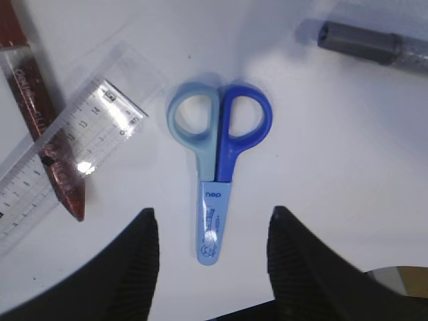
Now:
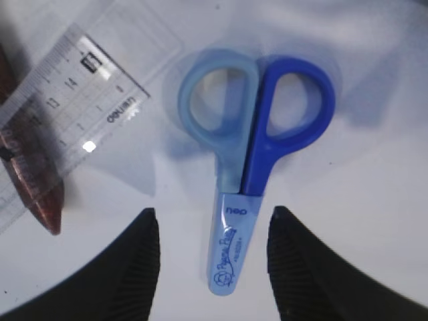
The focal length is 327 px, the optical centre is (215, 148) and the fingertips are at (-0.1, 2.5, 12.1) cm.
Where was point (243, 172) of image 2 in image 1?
[216, 165]
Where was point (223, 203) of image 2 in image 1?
[203, 189]
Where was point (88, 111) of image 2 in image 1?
[107, 128]
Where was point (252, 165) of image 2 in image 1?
[221, 159]
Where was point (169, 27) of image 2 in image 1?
[158, 69]
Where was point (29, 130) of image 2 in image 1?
[66, 143]
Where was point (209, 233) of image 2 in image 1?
[195, 214]
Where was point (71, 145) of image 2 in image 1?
[94, 152]
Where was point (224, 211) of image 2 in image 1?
[204, 195]
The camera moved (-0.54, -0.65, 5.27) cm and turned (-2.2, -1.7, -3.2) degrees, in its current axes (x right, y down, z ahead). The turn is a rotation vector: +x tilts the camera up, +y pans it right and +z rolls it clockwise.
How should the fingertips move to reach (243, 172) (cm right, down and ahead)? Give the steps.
Same point in image 1: (216, 165)
Lens distortion: small
Without the rotation = (216, 165) rotated by (2.2, 1.7, 3.2) degrees = (225, 153)
Disparity in y = 153 − 172 = -19 px
Pixels from centre = 153 − 148 = 5 px
Depth = (focal length × move down − pixels from centre × move ahead) / disparity = (327 × (-0.65) − 5 × 5.27) / (-19) = (-212.55 − 26.35) / (-19) = -238.9 / (-19) = 12.6 cm
Right of the camera = (x − centre x) × depth / focal length = (243 − 215) × 12.6 / 327 = 1.1 cm
Down from the camera = (y − centre y) × depth / focal length = (172 − 148) × 12.6 / 327 = 0.9 cm
Offset = (right, down, depth) − fingertips = (1.1, 0.9, 12.6) − (-0.1, 2.5, 12.1) = (1.2, -1.6, 0.5) cm
Is that point where the fingertips would close? maybe
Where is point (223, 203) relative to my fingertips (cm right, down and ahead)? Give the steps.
Same point in image 1: (203, 189)
Lens distortion: small
Without the rotation = (203, 189) rotated by (2.2, 1.7, 3.2) degrees = (211, 176)
Disparity in y = 176 − 203 = -27 px
Pixels from centre = 176 − 148 = 28 px
Depth = (focal length × move down − pixels from centre × move ahead) / disparity = (327 × (-0.65) − 28 × 5.27) / (-27) = (-212.55 − 147.56) / (-27) = -360.11 / (-27) = 13.3 cm
Right of the camera = (x − centre x) × depth / focal length = (223 − 215) × 13.3 / 327 = 0.3 cm
Down from the camera = (y − centre y) × depth / focal length = (203 − 148) × 13.3 / 327 = 2.2 cm
Offset = (right, down, depth) − fingertips = (0.3, 2.2, 13.3) − (-0.1, 2.5, 12.1) = (0.4, -0.3, 1.2) cm
Is that point where the fingertips would close? maybe
